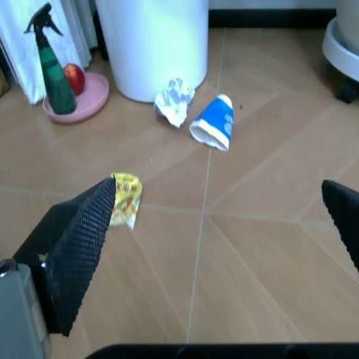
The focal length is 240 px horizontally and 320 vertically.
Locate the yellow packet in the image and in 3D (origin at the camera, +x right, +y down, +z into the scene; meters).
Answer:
(126,198), at (-0.126, 0.034, 0.579)

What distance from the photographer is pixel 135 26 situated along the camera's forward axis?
685 millimetres

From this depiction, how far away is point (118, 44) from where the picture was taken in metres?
0.749

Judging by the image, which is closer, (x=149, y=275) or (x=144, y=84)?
(x=149, y=275)

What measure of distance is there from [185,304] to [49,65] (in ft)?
2.140

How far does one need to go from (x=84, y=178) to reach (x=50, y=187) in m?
0.087

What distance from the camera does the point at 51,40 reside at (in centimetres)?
78.0

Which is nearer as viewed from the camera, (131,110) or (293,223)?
(293,223)

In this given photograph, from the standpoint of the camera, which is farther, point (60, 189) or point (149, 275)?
point (60, 189)

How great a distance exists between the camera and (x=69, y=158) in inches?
27.39

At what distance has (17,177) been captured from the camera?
67.3 cm

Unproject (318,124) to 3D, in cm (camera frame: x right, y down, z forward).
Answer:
(41.1, -12.1, 68.0)

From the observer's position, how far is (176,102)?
72.1 centimetres

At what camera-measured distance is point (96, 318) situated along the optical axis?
442mm

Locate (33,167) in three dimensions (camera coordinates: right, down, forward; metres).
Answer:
(-0.405, -0.026, 0.692)

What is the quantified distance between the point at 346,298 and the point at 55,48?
931 millimetres

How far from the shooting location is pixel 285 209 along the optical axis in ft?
1.735

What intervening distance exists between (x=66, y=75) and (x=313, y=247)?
0.810 m
